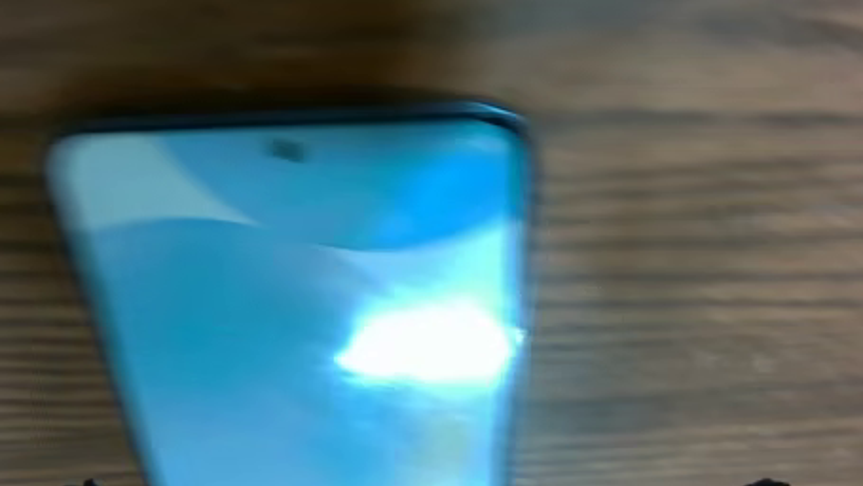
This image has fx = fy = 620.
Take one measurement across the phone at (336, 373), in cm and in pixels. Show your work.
Real size: about 7.6 cm
Edge pixels: (112, 373), (516, 373)
Size in the image = 516 - 112 = 404 px
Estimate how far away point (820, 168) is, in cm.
10.7
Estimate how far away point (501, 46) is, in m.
0.095
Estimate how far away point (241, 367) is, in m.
0.113
